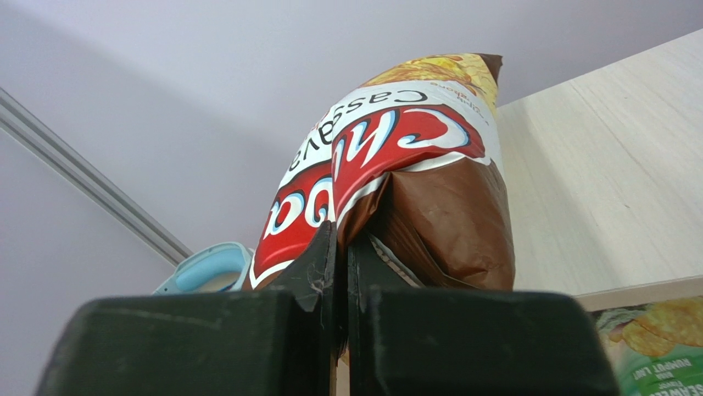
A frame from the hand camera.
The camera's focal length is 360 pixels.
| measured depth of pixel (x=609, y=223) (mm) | 190 |
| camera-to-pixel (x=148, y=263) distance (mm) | 650 |
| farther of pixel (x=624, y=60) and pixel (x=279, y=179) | pixel (x=279, y=179) |
